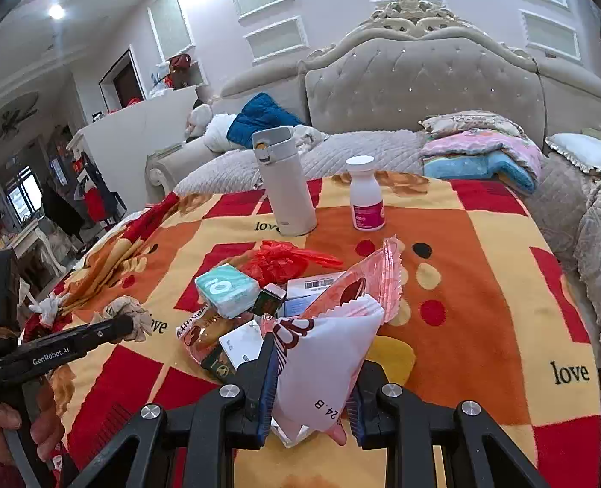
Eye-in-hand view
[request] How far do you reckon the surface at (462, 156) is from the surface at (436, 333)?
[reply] 83.7 cm.
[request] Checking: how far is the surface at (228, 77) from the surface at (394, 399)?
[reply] 238.5 cm.
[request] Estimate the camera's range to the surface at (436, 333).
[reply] 21.9 cm.
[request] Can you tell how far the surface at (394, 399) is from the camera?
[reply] 6.8 cm.
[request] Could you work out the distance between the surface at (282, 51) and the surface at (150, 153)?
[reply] 119.7 cm.
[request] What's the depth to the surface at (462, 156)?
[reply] 78.9 cm.
